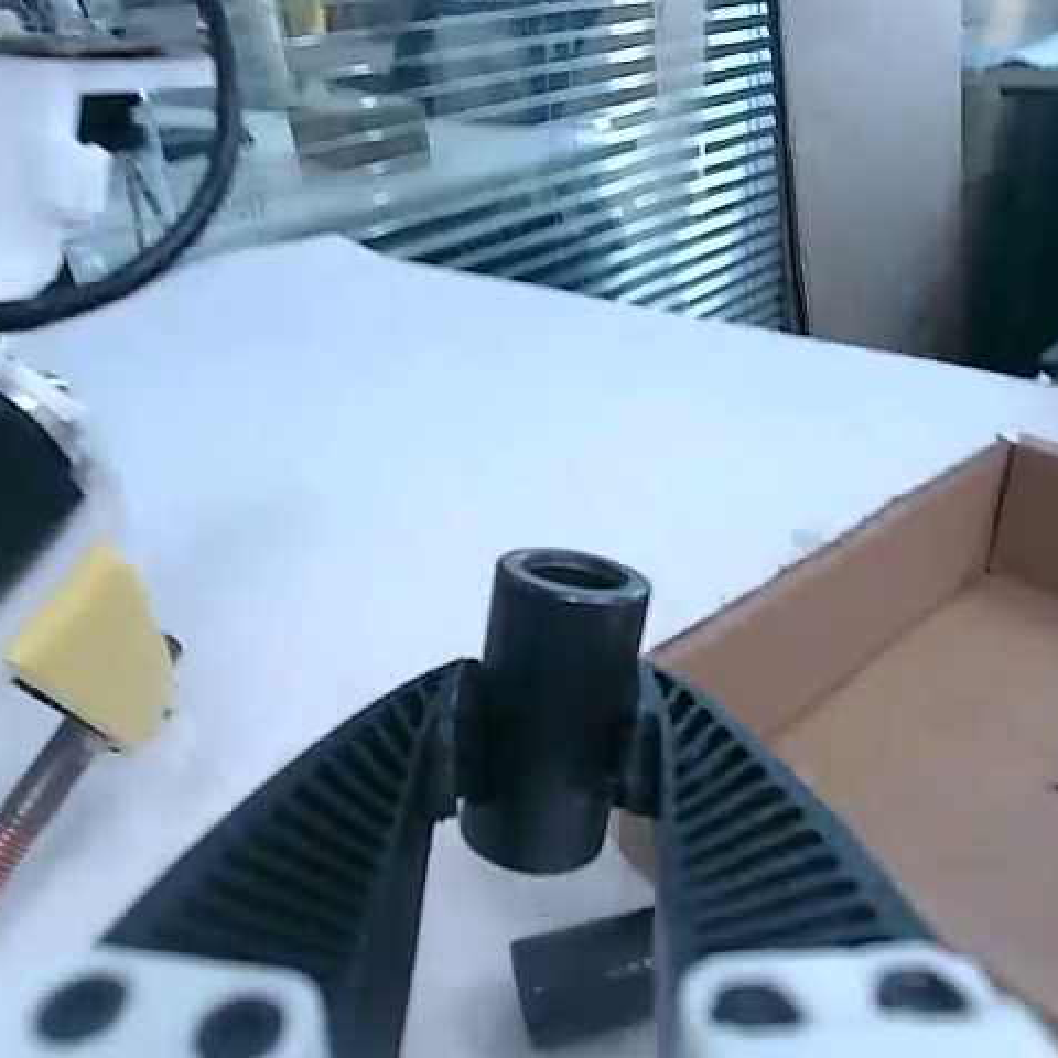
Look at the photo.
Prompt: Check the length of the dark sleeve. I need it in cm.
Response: It's 3.9 centimeters long.

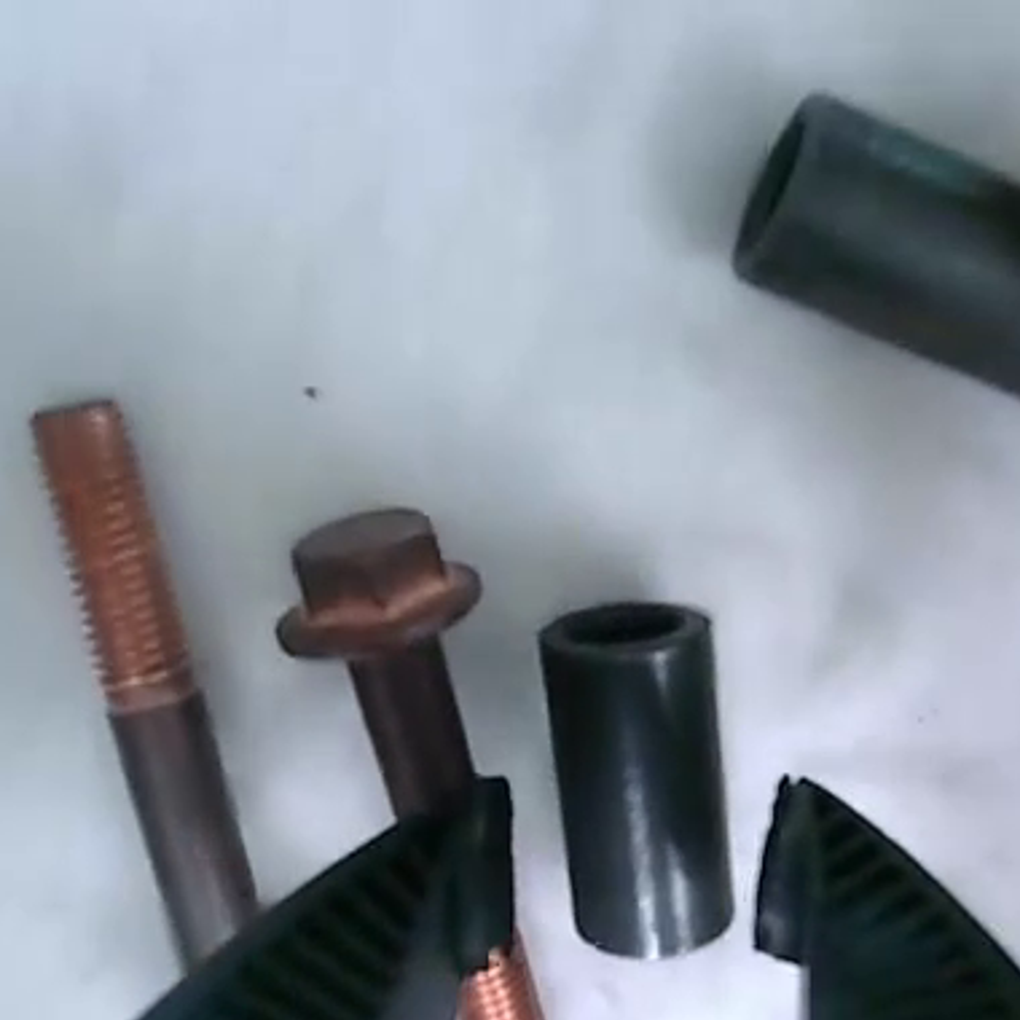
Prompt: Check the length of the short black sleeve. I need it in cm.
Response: It's 3.7 centimeters long.

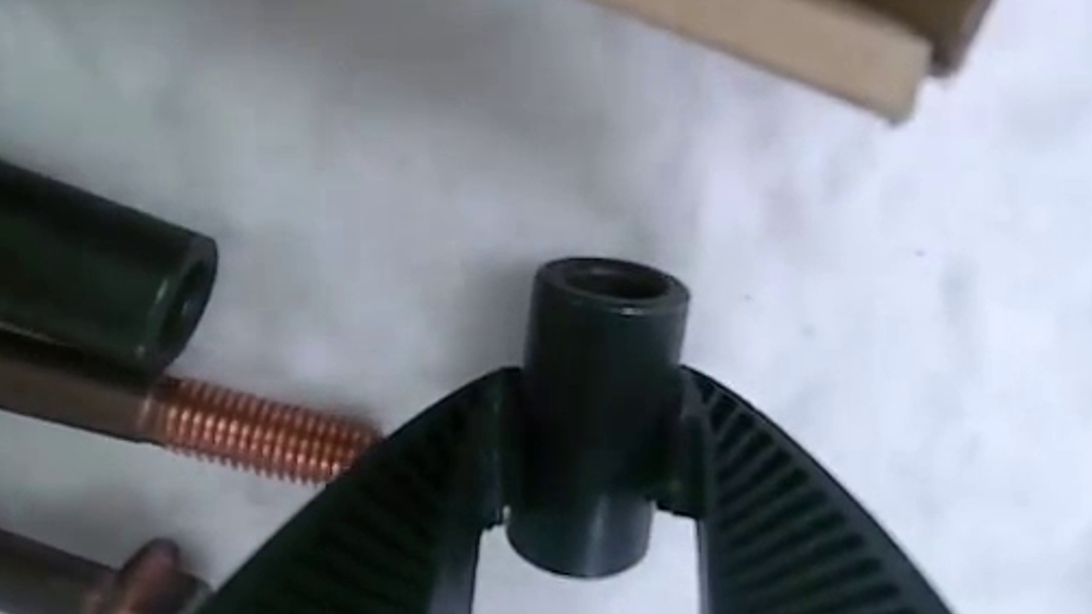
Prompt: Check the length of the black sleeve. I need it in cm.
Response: It's 3.9 centimeters long.

